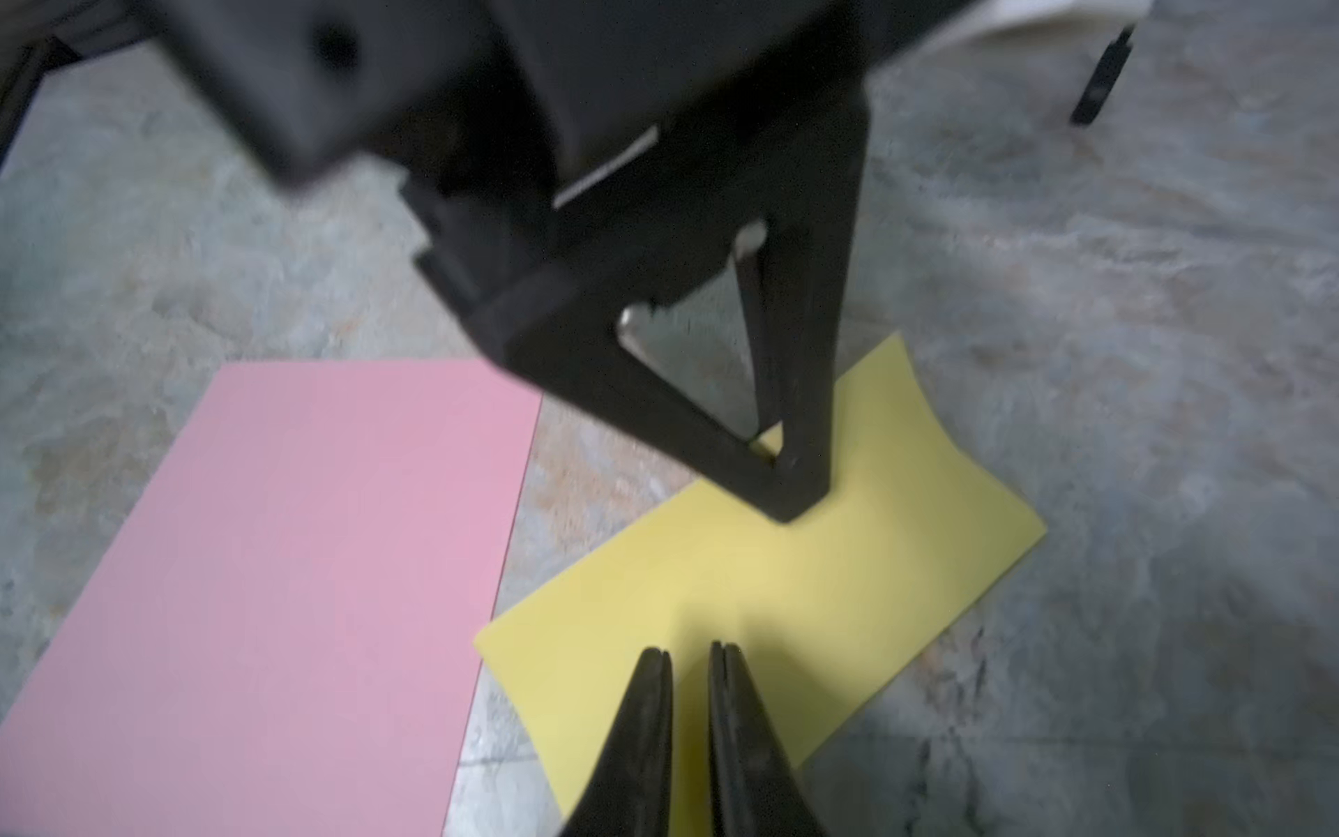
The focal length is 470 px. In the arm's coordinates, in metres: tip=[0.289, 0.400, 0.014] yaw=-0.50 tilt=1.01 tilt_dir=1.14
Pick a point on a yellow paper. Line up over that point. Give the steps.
Yellow paper: pixel (834, 579)
Spot straight below the gripper: (687, 683)
Error right in the picture: about 0.034 m
Error up in the picture: about 0.020 m
Picture right, in the arm's axes = (cos(yaw), sin(yaw)) = (cos(-0.50), sin(-0.50)) = (0.878, -0.479)
Picture up, in the arm's axes = (-sin(yaw), cos(yaw)) = (0.479, 0.878)
Move = error right * picture right + error up * picture up = 0.034 * (0.878, -0.479) + 0.020 * (0.479, 0.878) = (0.039, 0.001) m
Target = tip + move = (0.289, 0.400) + (0.039, 0.001) = (0.328, 0.401) m
Distance to move = sqrt(0.039^2 + 0.001^2) = 0.039 m
Already lined up (within 0.02 m)? 0.039 >= 0.02, so no
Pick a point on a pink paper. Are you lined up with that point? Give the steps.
Pink paper: pixel (290, 579)
Spot straight below the gripper: (687, 683)
Error right in the picture: about -0.109 m
Error up in the picture: about 0.022 m
Picture right, in the arm's axes = (cos(yaw), sin(yaw)) = (cos(-0.50), sin(-0.50)) = (0.878, -0.479)
Picture up, in the arm's axes = (-sin(yaw), cos(yaw)) = (0.479, 0.878)
Move = error right * picture right + error up * picture up = -0.109 * (0.878, -0.479) + 0.022 * (0.479, 0.878) = (-0.085, 0.072) m
Target = tip + move = (0.289, 0.400) + (-0.085, 0.072) = (0.204, 0.472) m
Distance to move = sqrt((-0.085)^2 + 0.072^2) = 0.111 m
Lined up (within 0.02 m)? 0.111 >= 0.02, so no
